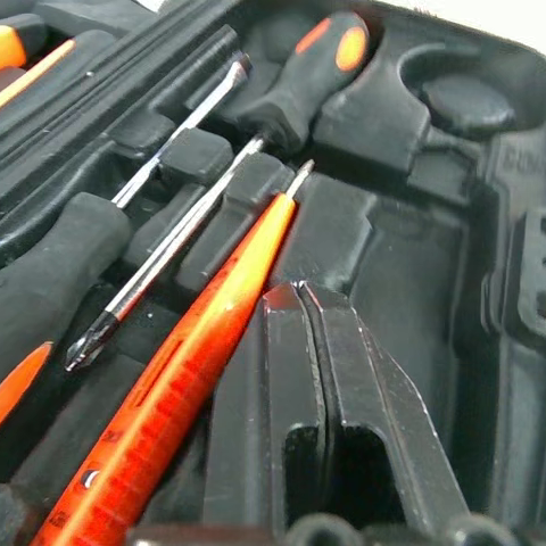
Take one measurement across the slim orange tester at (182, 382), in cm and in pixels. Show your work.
True span ≈ 1.4 cm
Edges: (151, 361), (206, 398)
Span in the image = √((206 − 151)² + (398 − 361)²) = 66 px
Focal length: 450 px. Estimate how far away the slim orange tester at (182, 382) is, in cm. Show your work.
Distance = focal length × true span / span in the image = 450 × 1.4 / 66 = 9.5 cm
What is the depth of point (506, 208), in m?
0.13
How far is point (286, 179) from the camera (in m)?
0.13
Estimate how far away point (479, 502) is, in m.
0.09
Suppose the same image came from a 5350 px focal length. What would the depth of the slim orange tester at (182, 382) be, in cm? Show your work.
Distance = focal length × true span / span in the image = 5350 × 1.4 / 66 = 113.5 cm
